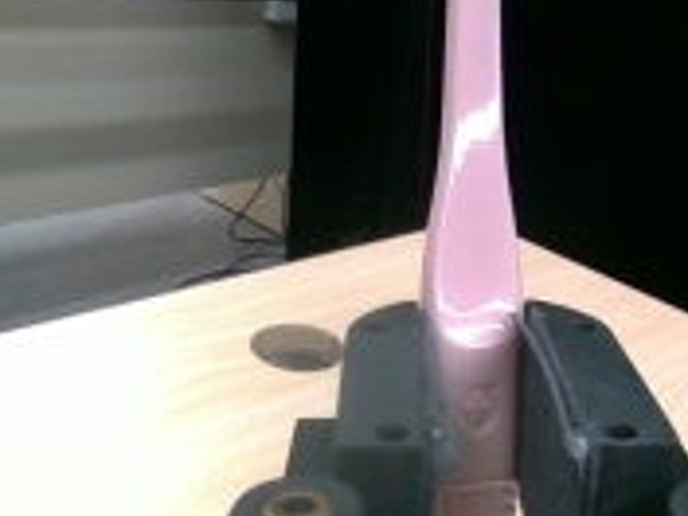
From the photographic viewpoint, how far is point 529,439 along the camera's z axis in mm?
86

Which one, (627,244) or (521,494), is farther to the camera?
(627,244)

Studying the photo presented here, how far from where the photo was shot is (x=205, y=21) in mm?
1626

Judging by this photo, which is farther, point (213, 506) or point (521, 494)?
point (213, 506)

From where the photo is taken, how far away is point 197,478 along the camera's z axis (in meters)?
0.338

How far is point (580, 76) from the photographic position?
4.340 ft

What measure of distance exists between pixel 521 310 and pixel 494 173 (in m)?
0.015

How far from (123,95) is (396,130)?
1.683 feet

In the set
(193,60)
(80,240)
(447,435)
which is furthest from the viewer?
(80,240)

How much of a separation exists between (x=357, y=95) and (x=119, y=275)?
757mm

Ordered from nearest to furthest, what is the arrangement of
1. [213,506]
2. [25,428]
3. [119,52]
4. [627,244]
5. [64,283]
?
[213,506], [25,428], [627,244], [119,52], [64,283]

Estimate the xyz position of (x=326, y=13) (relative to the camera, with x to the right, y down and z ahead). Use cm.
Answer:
(-2.4, -36.3, 130.1)

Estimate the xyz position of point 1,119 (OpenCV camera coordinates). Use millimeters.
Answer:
(-554, -223, 1431)

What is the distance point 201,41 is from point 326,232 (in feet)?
1.525

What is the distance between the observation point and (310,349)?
0.443 m

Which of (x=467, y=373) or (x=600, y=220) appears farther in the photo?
(x=600, y=220)

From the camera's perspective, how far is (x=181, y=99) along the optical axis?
65.30 inches

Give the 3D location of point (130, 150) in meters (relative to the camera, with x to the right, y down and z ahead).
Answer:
(-0.394, -0.198, 1.625)

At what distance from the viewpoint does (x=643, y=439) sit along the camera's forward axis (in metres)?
0.070

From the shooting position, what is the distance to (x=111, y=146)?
1.589m

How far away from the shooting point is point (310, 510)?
0.222 ft

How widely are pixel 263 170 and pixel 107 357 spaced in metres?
1.479

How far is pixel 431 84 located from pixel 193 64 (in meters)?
0.535
